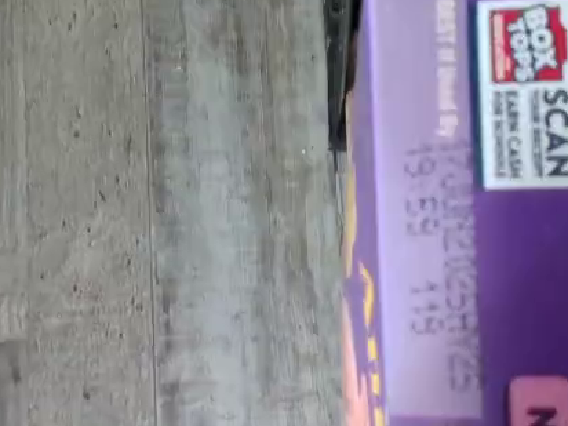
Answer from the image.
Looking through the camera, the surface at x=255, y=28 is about 396 mm away.
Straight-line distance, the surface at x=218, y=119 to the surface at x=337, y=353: 122 mm.
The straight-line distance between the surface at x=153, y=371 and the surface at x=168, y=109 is 121 mm.
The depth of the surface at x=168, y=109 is 392 mm.
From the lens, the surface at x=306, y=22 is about 395 mm away.
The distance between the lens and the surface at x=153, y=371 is 376 mm.
